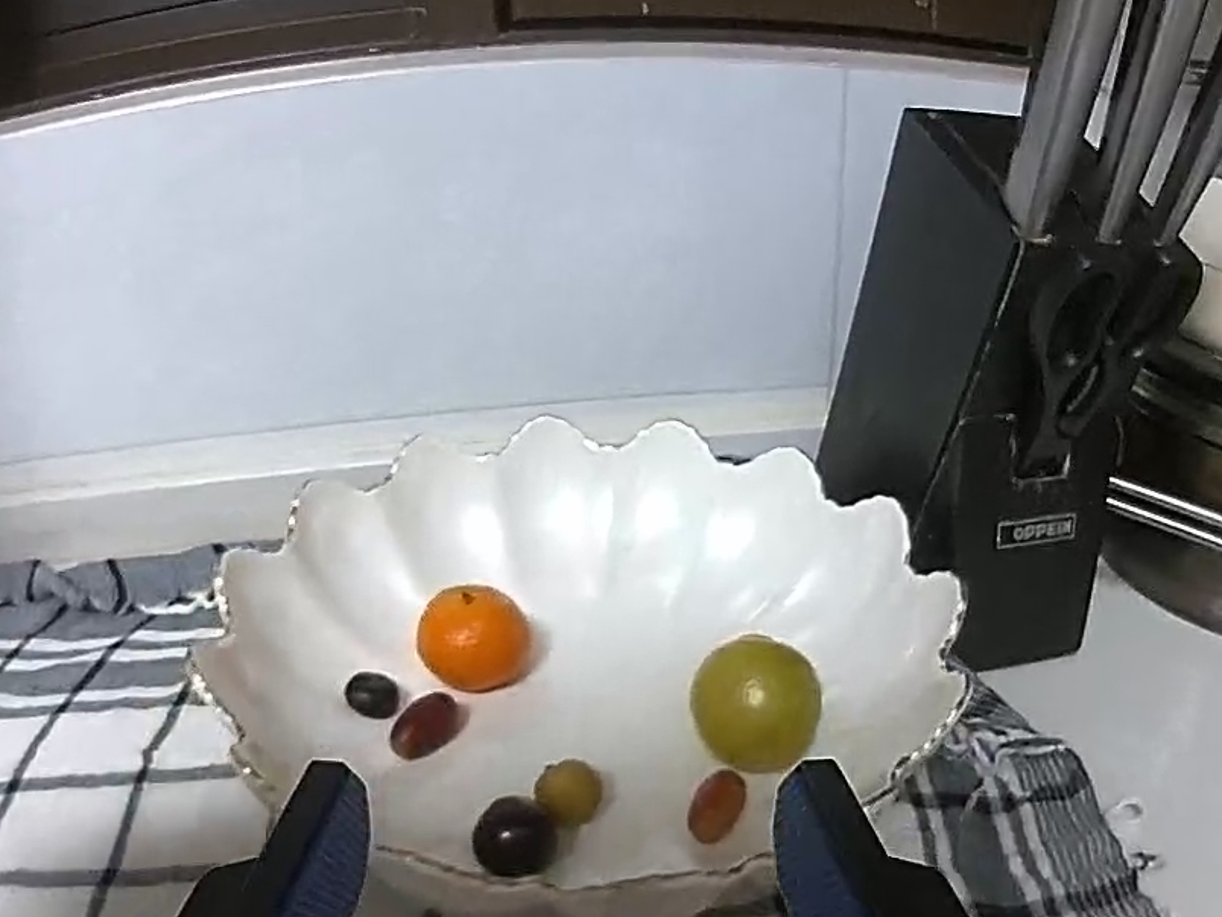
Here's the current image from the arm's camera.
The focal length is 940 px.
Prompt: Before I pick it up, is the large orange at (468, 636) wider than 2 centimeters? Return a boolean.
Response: true

